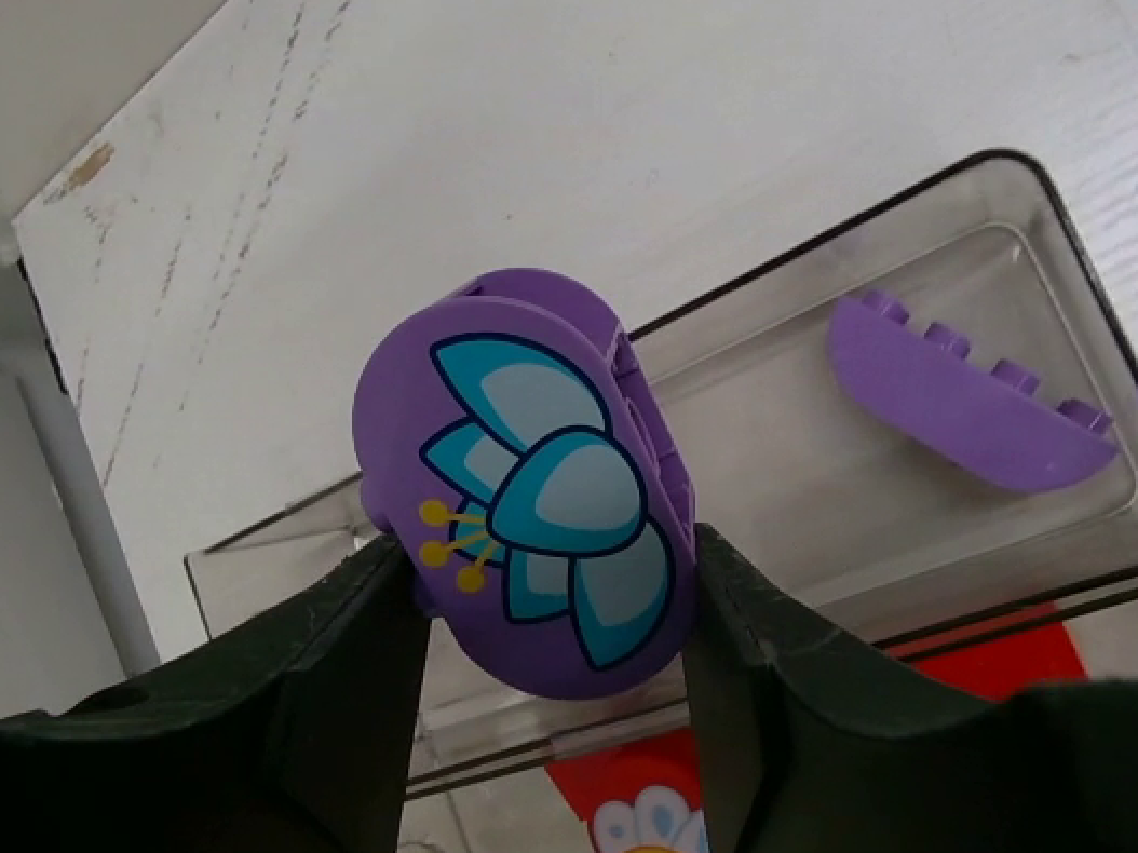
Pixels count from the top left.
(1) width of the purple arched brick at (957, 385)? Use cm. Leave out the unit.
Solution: 1.9
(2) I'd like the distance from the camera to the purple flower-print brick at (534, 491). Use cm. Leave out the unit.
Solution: 11.6
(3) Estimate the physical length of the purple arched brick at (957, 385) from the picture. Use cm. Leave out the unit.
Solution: 5.9
